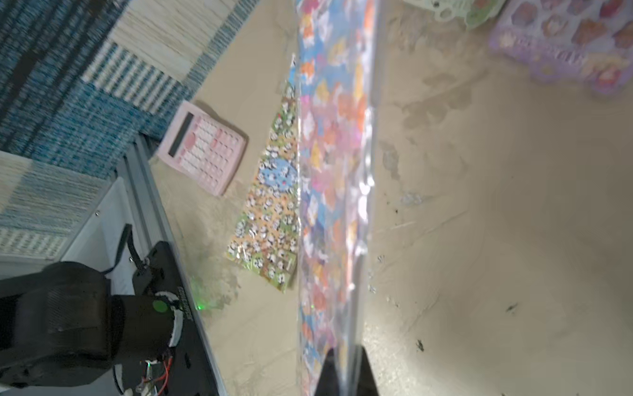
Tell which is farther away: the spot at pixel <479, 68> or the spot at pixel <314, 363>.
Answer: The spot at pixel <479, 68>, by depth.
From the camera's point of view, is the spot at pixel <489, 133> or the spot at pixel <121, 127> farther away?
Answer: The spot at pixel <121, 127> sits farther back.
Please tell me whether the spot at pixel <552, 305> or the spot at pixel <252, 244> is farther from the camera.
Answer: The spot at pixel <252, 244> is more distant.
does the spot at pixel <482, 156> sit further than 0.11 metres away from the lens
Return a boolean.
Answer: True
Length of the straight line joining the spot at pixel <314, 363> and the spot at pixel <121, 127>?
Answer: The distance is about 0.538 metres.
